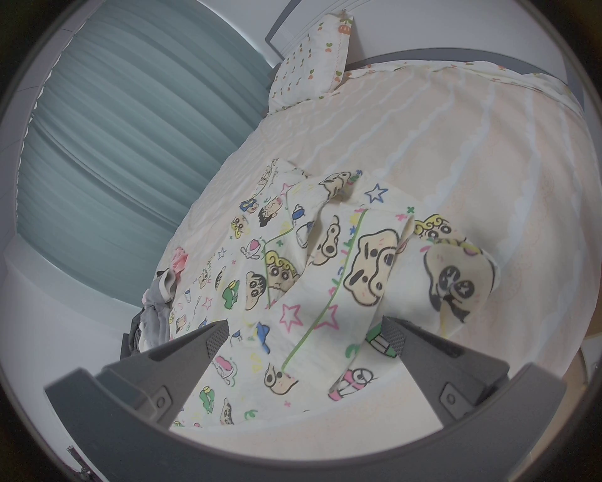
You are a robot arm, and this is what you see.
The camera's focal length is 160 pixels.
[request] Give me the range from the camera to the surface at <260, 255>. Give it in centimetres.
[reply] ~24.5 centimetres
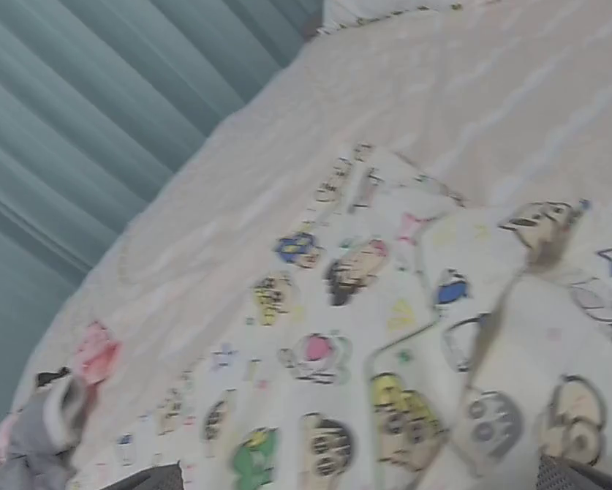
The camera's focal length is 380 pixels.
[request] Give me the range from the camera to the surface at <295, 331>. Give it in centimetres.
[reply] ~29.0 centimetres
